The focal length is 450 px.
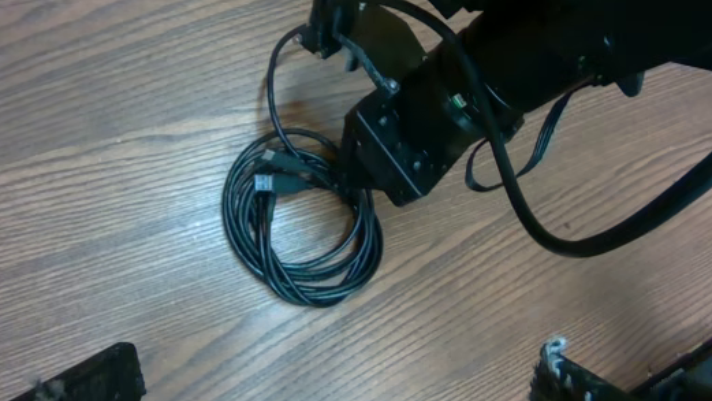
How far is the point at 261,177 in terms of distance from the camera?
0.336m

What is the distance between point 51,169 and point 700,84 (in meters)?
0.691

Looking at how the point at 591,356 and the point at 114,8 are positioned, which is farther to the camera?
the point at 591,356

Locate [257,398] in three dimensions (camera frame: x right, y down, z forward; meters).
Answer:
(-0.075, 0.151, 0.330)

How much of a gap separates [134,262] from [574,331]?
396mm

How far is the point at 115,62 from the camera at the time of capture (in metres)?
0.350

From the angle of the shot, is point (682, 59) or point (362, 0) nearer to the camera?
point (682, 59)

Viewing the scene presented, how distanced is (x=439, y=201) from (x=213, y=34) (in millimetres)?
246

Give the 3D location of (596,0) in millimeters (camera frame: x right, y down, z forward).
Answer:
(86, -71, 163)

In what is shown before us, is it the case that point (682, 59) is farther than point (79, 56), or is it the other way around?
point (79, 56)

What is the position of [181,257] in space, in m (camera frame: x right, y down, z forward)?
(-0.134, 0.044, 0.334)

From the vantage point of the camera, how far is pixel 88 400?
74mm

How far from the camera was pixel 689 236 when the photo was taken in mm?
494

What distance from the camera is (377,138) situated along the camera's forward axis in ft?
0.860

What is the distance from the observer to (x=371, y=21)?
10.71 inches

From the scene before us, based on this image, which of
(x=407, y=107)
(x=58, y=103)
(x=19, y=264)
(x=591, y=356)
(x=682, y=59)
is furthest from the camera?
(x=591, y=356)

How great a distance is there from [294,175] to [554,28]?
0.716 feet

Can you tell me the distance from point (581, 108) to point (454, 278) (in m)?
0.243

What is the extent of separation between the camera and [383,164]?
269mm

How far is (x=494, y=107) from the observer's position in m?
0.231

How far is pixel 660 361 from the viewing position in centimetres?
44.8

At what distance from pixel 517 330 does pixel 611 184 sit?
195mm

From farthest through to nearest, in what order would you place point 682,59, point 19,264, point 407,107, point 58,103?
1. point 58,103
2. point 19,264
3. point 407,107
4. point 682,59
